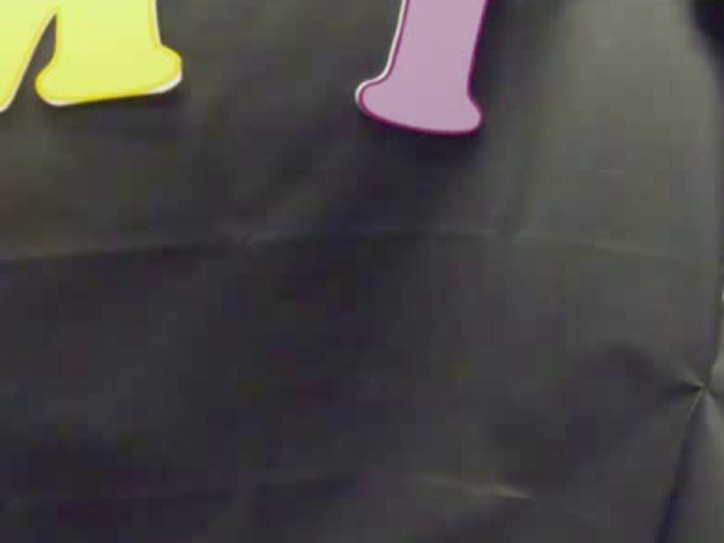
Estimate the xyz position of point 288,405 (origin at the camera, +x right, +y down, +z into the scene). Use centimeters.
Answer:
(-8.9, 18.5, 70.7)

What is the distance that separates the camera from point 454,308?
0.725m

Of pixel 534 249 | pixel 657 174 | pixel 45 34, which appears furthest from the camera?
pixel 534 249

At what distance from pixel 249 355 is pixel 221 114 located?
0.314m

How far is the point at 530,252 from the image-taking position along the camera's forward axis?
27.73 inches

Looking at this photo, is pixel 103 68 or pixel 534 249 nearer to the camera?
pixel 103 68

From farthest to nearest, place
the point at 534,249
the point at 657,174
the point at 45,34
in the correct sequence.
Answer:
1. the point at 534,249
2. the point at 657,174
3. the point at 45,34

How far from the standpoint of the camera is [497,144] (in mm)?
692

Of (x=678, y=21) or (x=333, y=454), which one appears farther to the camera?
(x=333, y=454)

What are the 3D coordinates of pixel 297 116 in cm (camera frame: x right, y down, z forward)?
(-6.5, -19.4, 62.6)

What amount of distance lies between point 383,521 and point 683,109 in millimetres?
733

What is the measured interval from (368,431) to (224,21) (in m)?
0.588

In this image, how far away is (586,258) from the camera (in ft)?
2.194

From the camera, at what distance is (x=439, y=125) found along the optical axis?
669mm

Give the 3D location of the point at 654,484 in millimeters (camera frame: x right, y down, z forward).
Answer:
(357, 268, 615)

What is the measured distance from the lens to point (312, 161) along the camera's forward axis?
0.644m

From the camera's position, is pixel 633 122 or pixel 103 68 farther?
pixel 633 122

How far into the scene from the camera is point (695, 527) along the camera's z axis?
558 mm

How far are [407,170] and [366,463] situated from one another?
16.84 inches

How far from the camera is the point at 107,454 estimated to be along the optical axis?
2.186 feet

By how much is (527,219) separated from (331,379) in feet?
1.067

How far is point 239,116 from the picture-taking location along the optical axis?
0.610m

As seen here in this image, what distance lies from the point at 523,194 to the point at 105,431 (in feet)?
1.977
